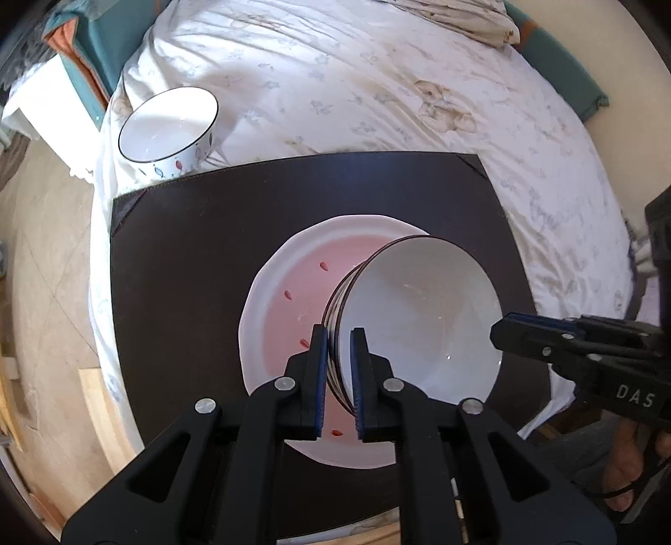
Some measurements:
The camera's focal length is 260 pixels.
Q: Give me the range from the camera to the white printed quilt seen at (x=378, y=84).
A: 32.0 centimeters
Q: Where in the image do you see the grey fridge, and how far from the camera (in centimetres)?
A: no grey fridge in this image
